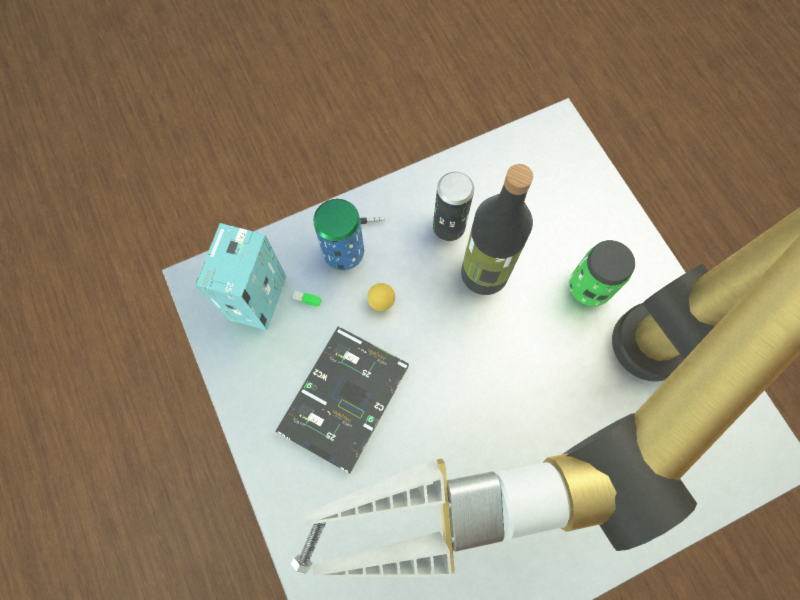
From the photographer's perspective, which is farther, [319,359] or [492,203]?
[319,359]

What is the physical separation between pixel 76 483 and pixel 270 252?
45.49 inches

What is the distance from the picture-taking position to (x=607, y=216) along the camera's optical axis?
1000 millimetres

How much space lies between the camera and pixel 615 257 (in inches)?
33.98

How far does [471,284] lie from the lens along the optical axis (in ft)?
3.080

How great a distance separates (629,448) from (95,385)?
5.106 feet

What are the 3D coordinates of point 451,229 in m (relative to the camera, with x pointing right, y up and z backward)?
(0.079, 0.108, -0.940)

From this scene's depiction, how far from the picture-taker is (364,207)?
1006mm

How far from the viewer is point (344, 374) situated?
0.901 m

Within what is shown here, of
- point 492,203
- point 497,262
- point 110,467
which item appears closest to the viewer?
point 492,203

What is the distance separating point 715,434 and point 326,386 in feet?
1.707

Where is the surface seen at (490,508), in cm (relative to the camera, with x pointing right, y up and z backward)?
(8.1, -18.8, -55.2)

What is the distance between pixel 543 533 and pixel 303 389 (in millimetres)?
392

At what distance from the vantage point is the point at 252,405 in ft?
2.965

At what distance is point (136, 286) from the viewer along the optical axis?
1.793m

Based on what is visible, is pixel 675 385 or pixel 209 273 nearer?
pixel 675 385

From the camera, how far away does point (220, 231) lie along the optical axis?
2.683 ft
